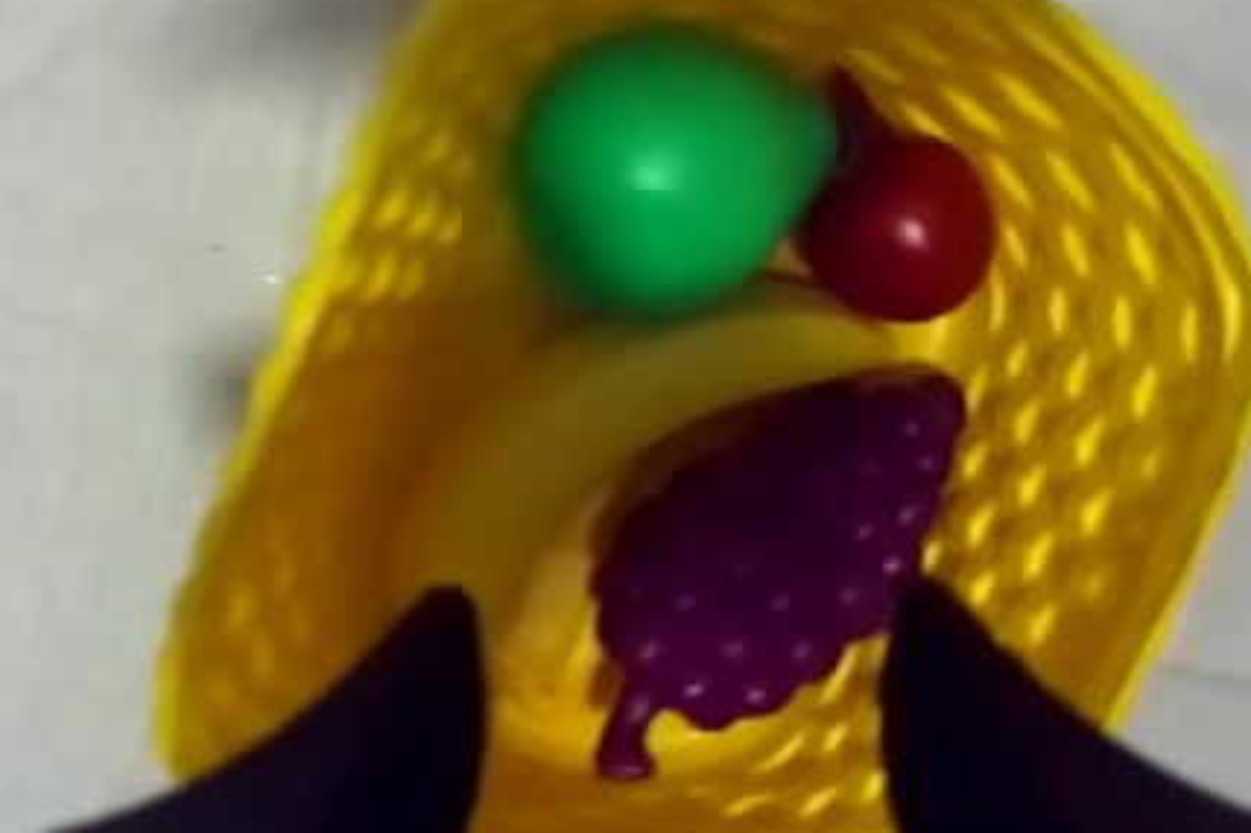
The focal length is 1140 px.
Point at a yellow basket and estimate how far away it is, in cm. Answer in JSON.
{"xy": [1173, 372], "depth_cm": 23.6}
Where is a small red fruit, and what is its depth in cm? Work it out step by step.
Pixel: (898, 229)
Opposite edges: (843, 300), (976, 168)
Apparent span = √((976 - 843)² + (300 - 168)²) = 187 px
True span ≈ 4.4 cm
Depth = focal length × true span / apparent span = 1140 × 4.4 / 187 = 26.8 cm
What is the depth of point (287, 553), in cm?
21.4
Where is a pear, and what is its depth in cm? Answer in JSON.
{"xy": [653, 162], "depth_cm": 22.2}
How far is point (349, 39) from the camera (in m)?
0.258
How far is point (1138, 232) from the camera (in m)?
0.235
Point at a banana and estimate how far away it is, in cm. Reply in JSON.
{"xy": [507, 445], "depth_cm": 25.5}
